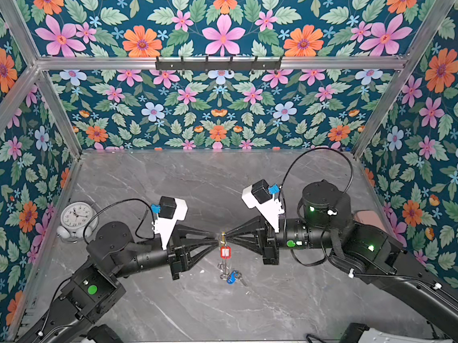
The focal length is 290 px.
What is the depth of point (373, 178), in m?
1.18
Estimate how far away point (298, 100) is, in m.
1.09
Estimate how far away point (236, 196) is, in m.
1.09
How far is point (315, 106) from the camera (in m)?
1.11
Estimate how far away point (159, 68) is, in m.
0.94
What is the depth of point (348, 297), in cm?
86.5
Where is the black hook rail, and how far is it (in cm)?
(205, 65), 93.3 cm
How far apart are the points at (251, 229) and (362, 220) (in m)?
0.63
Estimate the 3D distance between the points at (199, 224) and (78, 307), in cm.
59.6
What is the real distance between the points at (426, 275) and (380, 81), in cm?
80.3
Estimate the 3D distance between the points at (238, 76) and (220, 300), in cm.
72.5
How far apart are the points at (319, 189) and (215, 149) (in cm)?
80.6
